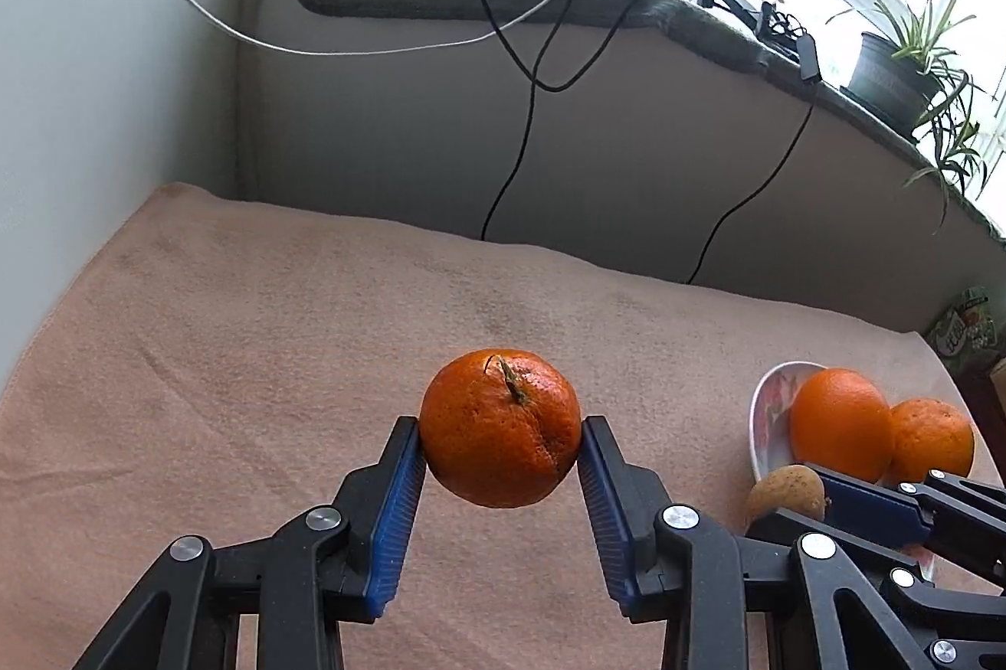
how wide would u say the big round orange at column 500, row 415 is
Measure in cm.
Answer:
Approx. 3.8 cm
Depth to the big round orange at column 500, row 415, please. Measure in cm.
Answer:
Approx. 10.2 cm
